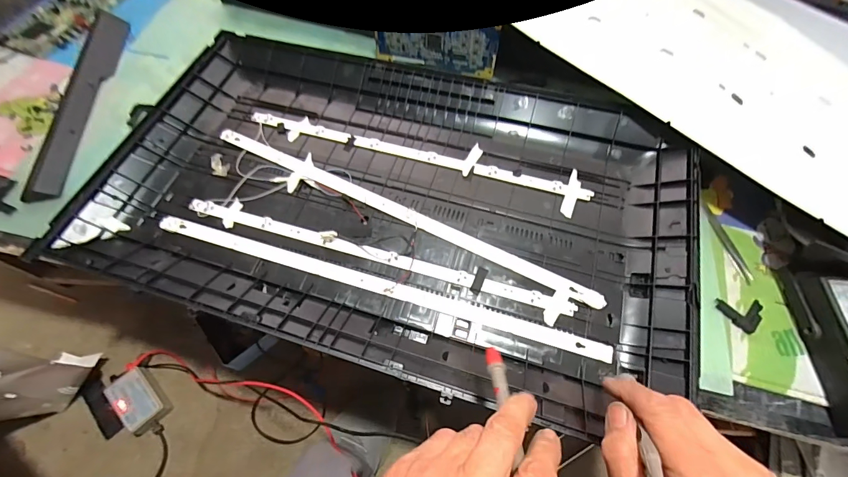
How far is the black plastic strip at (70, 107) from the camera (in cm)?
57.2
